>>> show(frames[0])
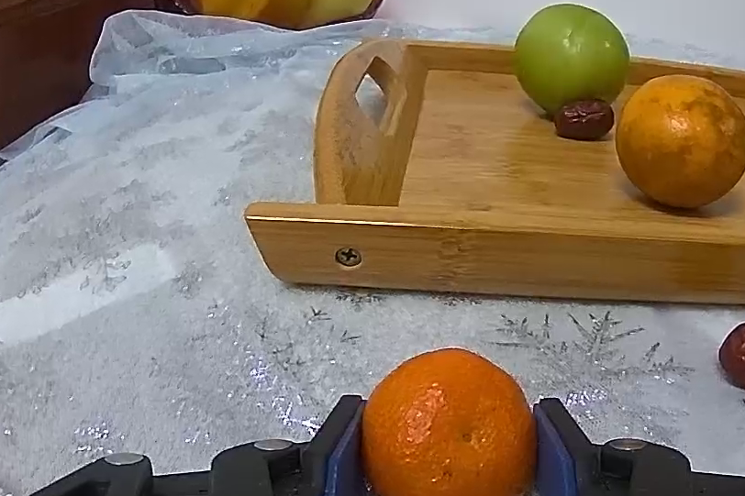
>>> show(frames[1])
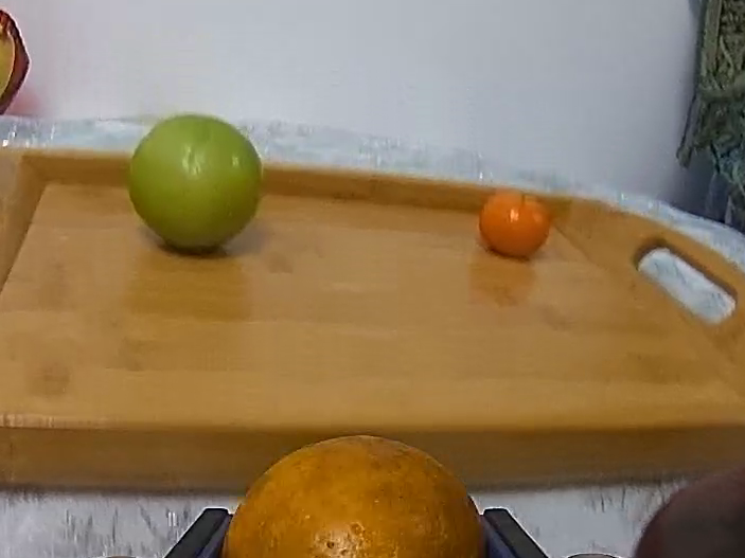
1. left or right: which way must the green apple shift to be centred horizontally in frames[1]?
right
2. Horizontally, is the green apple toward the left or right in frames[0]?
right
